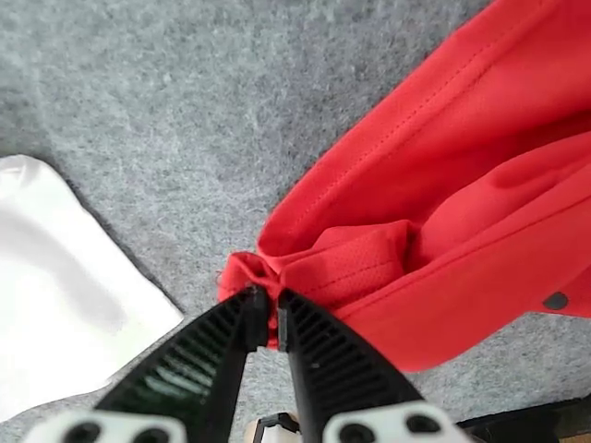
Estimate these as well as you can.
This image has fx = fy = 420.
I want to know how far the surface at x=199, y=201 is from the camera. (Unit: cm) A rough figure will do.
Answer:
17 cm
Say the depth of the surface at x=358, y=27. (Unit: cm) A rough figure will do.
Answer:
13 cm
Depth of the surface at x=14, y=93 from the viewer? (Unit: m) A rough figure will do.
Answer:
0.15 m
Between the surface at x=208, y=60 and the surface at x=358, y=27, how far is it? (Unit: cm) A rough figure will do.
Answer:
5 cm
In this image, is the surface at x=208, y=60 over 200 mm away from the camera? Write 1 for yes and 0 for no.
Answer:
0
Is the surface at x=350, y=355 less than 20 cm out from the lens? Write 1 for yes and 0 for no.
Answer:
1
